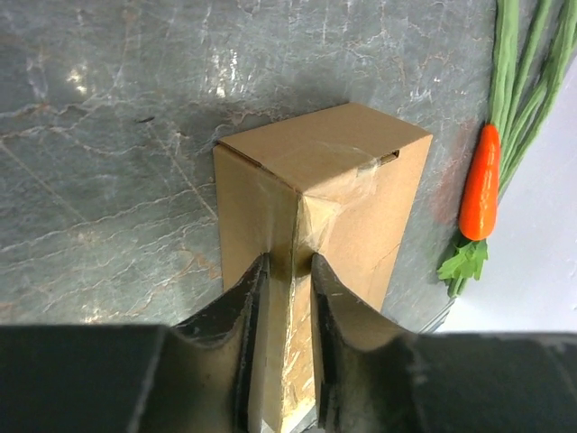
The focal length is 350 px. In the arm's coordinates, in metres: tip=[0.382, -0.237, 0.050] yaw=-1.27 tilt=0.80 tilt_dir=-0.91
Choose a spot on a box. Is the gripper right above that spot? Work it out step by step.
Box: pixel (347, 171)
Spot straight below the gripper: (288, 263)
Error right in the picture ≈ 0.021 m
Error up in the picture ≈ 0.040 m
Picture right, in the arm's axes = (cos(yaw), sin(yaw)) = (cos(-1.27), sin(-1.27)) = (0.296, -0.955)
Picture up, in the arm's axes = (-sin(yaw), cos(yaw)) = (0.955, 0.296)
Move = error right × picture right + error up × picture up = 0.021 × (0.296, -0.955) + 0.040 × (0.955, 0.296) = (0.044, -0.008) m
Goal = tip + move = (0.382, -0.237) + (0.044, -0.008) = (0.426, -0.245) m
Length of the move = √(0.044² + (-0.008)²) = 0.045 m
Lined up (within 0.02 m)? 0.045 ≥ 0.02, so no
